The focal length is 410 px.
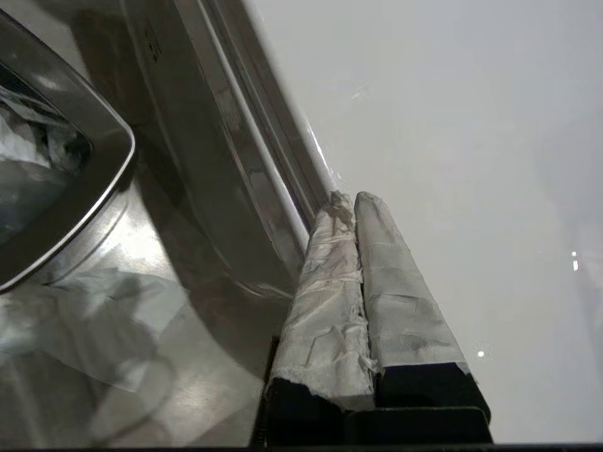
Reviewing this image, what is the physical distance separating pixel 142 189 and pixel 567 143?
0.562 metres

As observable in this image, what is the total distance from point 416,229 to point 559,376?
0.177 m

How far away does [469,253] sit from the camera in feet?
0.843

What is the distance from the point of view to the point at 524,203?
0.941 ft

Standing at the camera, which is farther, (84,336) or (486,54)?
(84,336)

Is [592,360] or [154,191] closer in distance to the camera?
[592,360]

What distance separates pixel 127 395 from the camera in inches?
24.35

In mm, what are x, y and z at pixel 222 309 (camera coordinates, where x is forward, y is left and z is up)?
(656, 125, -135)

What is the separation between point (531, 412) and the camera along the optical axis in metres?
0.277

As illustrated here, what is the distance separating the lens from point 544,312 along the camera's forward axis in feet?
0.953

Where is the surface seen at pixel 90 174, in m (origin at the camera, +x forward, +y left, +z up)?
(0.327, 0.165, 0.040)

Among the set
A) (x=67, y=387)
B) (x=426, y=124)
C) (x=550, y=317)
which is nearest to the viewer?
(x=426, y=124)

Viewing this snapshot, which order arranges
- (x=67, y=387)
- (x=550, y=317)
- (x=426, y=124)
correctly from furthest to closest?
(x=67, y=387) → (x=550, y=317) → (x=426, y=124)

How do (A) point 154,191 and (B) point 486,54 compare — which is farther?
(A) point 154,191

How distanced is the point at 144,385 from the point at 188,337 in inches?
3.70

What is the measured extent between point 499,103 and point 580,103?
0.105m

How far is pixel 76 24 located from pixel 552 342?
745 mm

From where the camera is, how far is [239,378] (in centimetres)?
65.0

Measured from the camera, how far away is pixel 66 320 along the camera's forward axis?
636 millimetres

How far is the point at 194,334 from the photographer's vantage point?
2.133ft

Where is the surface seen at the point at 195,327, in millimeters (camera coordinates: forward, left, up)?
(653, 168, -162)

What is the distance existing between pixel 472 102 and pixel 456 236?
0.290 ft

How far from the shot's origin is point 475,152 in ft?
0.863
